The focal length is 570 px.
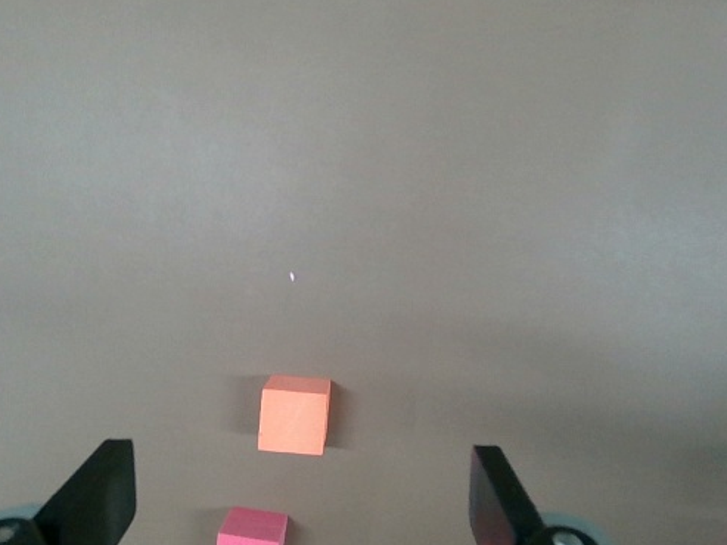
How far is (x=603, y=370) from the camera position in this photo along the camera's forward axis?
23.71 inches

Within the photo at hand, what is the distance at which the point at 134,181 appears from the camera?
591mm

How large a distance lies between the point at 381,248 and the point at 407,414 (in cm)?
17.7

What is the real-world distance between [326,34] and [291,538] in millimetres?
533

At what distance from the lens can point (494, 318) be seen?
599 millimetres

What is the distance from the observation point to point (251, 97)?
0.59m

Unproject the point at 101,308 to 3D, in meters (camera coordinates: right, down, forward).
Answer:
(-0.281, 0.039, 0.599)

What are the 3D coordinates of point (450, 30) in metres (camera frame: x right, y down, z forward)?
(0.089, -0.249, 0.582)

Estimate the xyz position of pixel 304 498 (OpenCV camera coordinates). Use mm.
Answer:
(-63, 241, 610)

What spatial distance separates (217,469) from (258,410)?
0.259 feet

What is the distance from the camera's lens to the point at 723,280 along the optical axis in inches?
23.52

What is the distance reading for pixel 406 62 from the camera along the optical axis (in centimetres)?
58.4

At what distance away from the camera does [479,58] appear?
584mm

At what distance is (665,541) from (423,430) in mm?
277

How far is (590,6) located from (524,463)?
0.47 metres

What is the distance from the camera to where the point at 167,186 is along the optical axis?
0.59 metres

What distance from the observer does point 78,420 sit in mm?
606

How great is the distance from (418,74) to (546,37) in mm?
135
